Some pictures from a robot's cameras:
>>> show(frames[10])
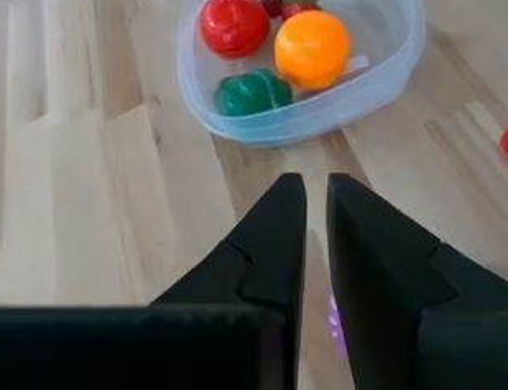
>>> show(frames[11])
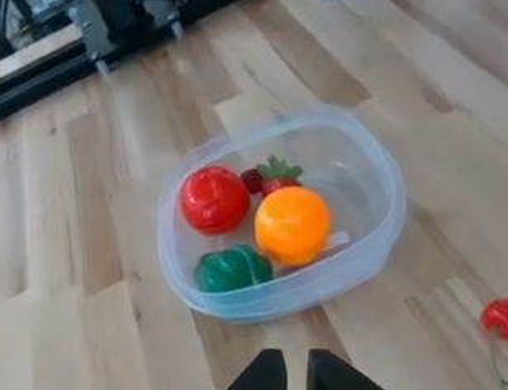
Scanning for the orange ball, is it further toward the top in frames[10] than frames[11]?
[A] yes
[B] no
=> [A] yes
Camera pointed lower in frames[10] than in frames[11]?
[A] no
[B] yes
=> [B] yes
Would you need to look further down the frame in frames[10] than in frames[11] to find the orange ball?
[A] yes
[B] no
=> [B] no
